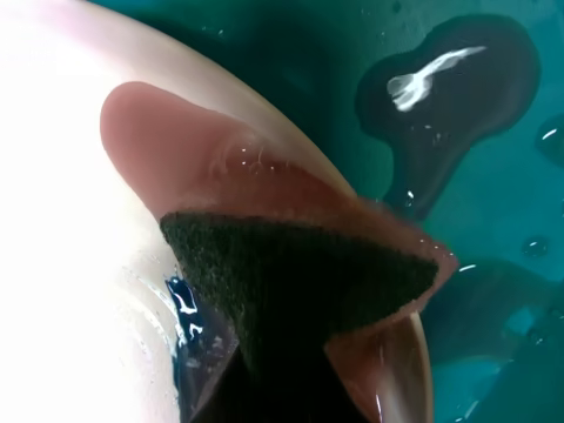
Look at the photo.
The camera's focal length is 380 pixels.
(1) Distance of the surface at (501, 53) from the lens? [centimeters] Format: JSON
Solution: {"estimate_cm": 7.8}
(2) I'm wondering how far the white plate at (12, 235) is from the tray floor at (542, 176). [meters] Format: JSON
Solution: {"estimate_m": 0.128}
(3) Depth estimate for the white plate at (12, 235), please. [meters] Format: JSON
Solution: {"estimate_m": 0.095}
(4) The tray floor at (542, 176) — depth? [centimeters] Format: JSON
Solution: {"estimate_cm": 8.5}
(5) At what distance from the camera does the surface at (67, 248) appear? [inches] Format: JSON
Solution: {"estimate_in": 3.8}
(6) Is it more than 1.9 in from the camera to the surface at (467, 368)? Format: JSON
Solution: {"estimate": true}
